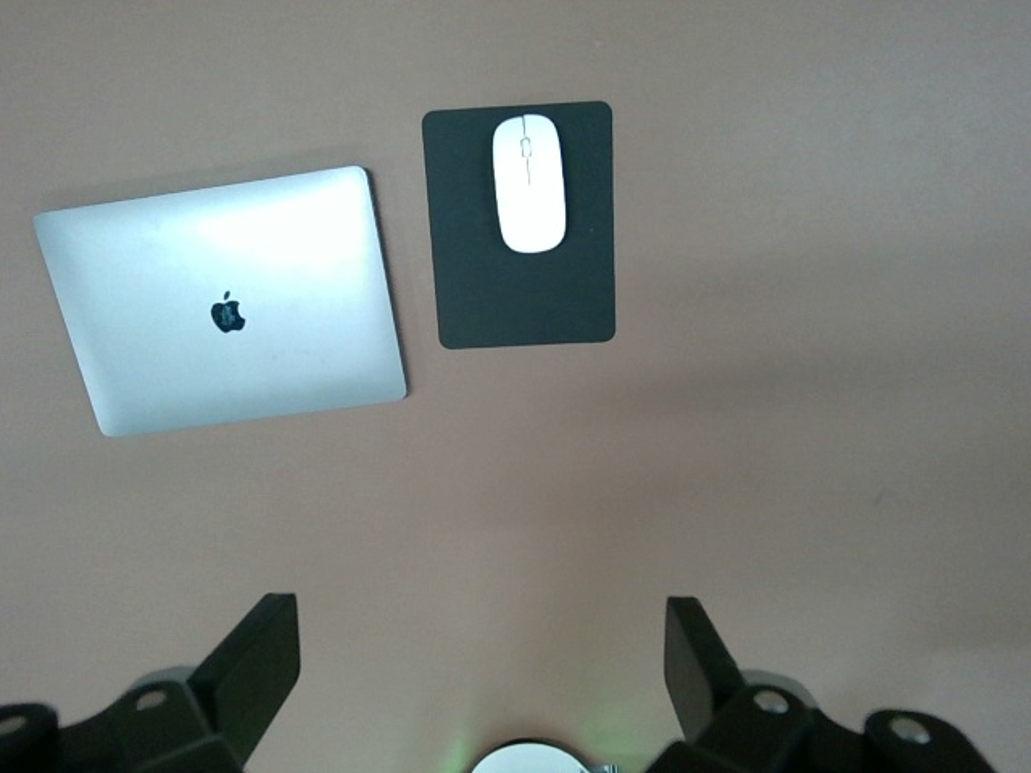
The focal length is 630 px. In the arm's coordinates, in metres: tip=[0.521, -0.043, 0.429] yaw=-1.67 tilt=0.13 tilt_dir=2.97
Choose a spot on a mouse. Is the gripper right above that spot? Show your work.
Mouse: pixel (527, 148)
Spot straight below the gripper: (513, 358)
Offset right in the image ≈ 0.016 m
Offset up in the image ≈ 0.182 m
Image right, in the arm's axes = (cos(yaw), sin(yaw)) = (cos(-1.67), sin(-1.67)) = (-0.099, -0.995)
Image up, in the arm's axes = (-sin(yaw), cos(yaw)) = (0.995, -0.099)
Move = offset right × image right + offset up × image up = 0.016 × (-0.099, -0.995) + 0.182 × (0.995, -0.099) = (0.180, -0.034) m
New position = tip + move = (0.521, -0.043) + (0.180, -0.034) = (0.701, -0.077) m
Length of the move = √(0.180² + (-0.034)²) = 0.183 m
Lined up (within 0.02 m)? 0.183 ≥ 0.02, so no
